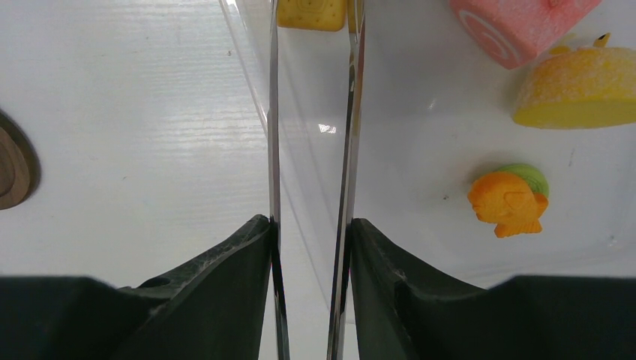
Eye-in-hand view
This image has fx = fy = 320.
Were the yellow half-round pastry seen at (578, 97) exchanged with an item placed at the very middle of the picture, in which direction, right or left, would the yellow half-round pastry seen at (578, 97) be carried?

left

After mirroring the image left-to-right, on which side of the gripper, left or right, would the pink roll pastry seen at (517, 22) sit?

left

To back away from the yellow half-round pastry seen at (578, 97), should the gripper move toward the left or right side of the image?

left

